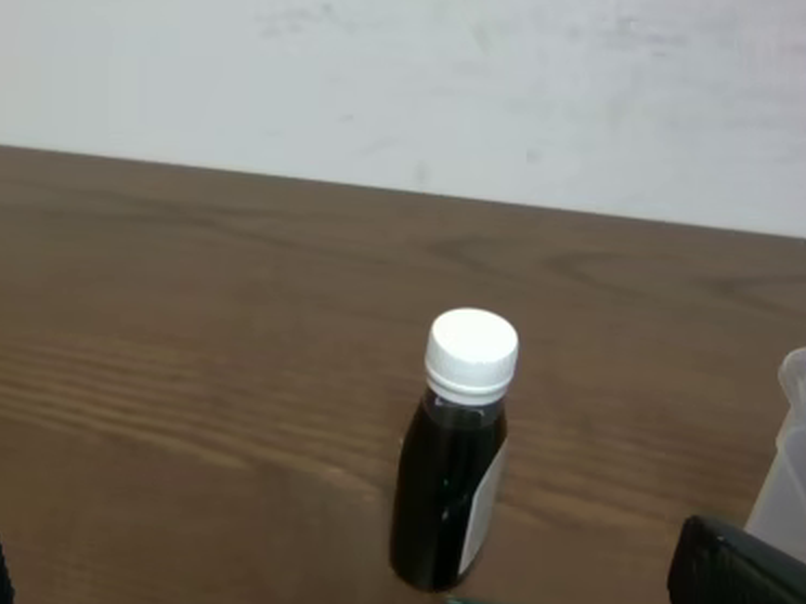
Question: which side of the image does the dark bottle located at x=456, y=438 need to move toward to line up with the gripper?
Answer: left

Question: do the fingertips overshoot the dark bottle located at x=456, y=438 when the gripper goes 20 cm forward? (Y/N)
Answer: Y

